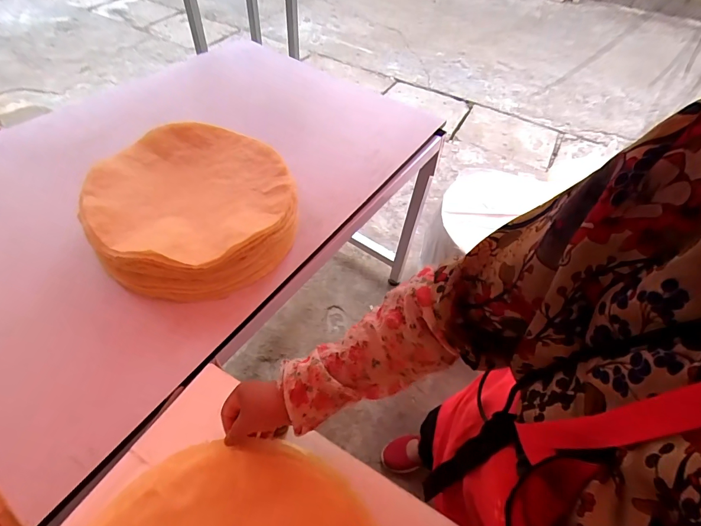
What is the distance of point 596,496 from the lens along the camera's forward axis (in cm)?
22.4

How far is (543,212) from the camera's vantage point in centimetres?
29.5

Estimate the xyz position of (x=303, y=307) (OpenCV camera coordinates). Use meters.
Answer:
(-0.186, 0.177, 1.479)

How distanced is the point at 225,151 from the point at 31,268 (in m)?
0.414

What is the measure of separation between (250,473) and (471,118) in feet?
8.114

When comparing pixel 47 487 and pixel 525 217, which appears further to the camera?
pixel 47 487

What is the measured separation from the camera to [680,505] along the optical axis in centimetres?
17.7

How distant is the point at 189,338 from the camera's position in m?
0.585

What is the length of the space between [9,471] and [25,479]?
25mm

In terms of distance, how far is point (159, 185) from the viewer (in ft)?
2.353

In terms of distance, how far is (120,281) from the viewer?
638mm

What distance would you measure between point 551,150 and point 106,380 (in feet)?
8.131

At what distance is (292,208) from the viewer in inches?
28.71

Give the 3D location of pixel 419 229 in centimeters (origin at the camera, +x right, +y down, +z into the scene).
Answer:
(33.6, -16.4, 180.5)

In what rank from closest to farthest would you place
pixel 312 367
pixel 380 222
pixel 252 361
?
pixel 312 367, pixel 252 361, pixel 380 222

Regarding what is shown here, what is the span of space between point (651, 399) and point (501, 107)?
274.0 centimetres

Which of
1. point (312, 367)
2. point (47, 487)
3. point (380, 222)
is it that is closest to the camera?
point (312, 367)

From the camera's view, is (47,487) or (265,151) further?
(265,151)

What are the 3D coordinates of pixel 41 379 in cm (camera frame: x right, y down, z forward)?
(-45.1, 16.9, 54.4)

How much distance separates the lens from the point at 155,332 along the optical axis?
59.2 cm

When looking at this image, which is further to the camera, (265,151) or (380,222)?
(380,222)

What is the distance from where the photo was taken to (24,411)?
514mm

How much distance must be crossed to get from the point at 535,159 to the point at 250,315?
2.120 meters
